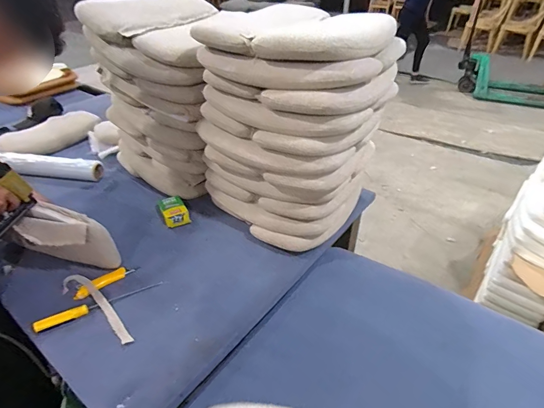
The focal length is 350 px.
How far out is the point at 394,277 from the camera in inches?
41.96

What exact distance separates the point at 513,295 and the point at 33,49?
1.809 meters

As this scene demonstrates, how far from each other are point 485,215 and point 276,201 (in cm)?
200.5

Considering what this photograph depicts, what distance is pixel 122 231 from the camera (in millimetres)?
1148

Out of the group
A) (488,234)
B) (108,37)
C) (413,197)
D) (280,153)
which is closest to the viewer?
(280,153)

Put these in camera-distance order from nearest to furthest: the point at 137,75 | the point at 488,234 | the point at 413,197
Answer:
1. the point at 137,75
2. the point at 488,234
3. the point at 413,197

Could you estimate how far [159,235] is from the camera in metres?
1.151

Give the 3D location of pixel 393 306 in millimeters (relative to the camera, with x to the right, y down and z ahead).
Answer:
(339, 287, 991)

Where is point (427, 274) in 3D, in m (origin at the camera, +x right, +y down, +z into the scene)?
(0.903, 0.409, 2.055)

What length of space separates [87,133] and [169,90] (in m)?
0.907

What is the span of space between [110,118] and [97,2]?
0.389 metres

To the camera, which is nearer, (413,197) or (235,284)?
(235,284)

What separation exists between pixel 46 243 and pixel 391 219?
6.942 ft

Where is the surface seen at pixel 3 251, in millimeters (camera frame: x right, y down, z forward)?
(-811, 144, 1070)

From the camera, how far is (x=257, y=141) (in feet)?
3.022

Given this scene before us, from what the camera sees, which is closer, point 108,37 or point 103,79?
point 108,37

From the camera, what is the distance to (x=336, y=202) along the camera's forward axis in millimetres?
1046

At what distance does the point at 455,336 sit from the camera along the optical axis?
0.909 m

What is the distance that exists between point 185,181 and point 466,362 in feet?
3.256

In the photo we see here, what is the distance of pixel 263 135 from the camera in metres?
0.909

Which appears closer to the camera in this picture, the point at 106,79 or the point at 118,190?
the point at 106,79

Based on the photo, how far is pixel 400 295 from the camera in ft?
3.336

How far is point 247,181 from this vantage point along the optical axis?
1043mm
